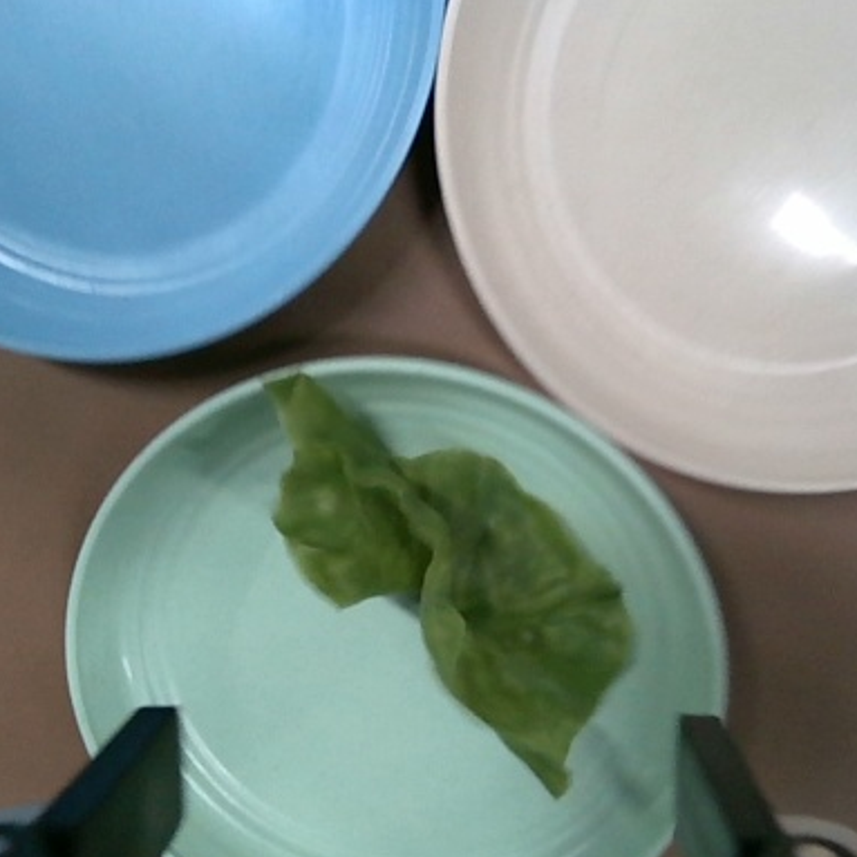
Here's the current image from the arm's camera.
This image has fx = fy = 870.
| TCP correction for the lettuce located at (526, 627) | right: 2.1 centimeters / up: 0.3 centimeters |
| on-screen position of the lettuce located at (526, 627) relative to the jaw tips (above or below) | above |
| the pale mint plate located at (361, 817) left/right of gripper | left |
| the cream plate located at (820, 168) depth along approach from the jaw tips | 6.3 centimeters |
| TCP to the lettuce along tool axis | 7.1 centimeters |
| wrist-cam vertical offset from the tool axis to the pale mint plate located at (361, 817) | down: 6.9 centimeters |
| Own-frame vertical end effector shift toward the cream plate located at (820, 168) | up |
